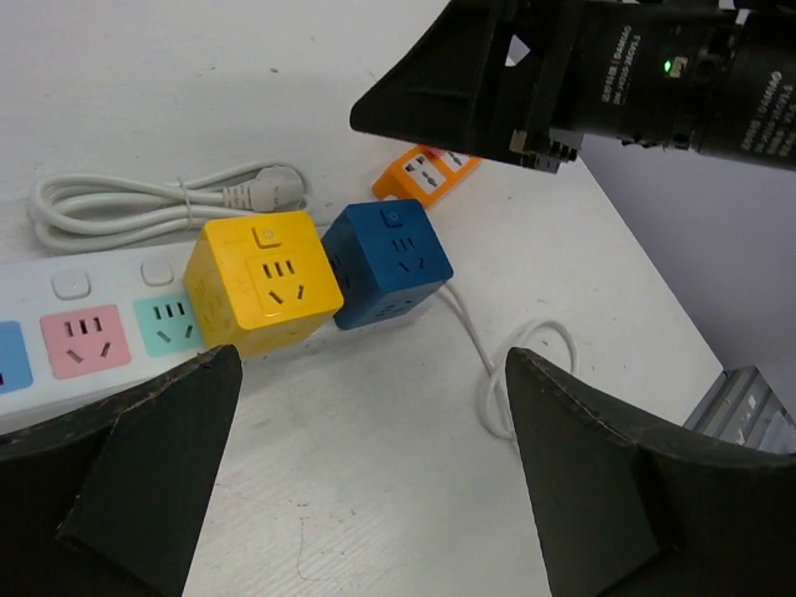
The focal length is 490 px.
Operator: After a 180-degree roll of the camera about its lens axis, is the rectangular orange power strip pictured to the left or right of the plug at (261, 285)?
Robot: left
Operator: In a mirror-image copy of this picture, where would the rectangular orange power strip be relative to the plug: right or left?
Robot: left
Operator: If someone denied that the plug is nearer the camera than the rectangular orange power strip, would they be wrong or right?
Robot: wrong
Operator: Stretching a string straight from the camera to each, which of the plug or the rectangular orange power strip needs less string?
Robot: the plug
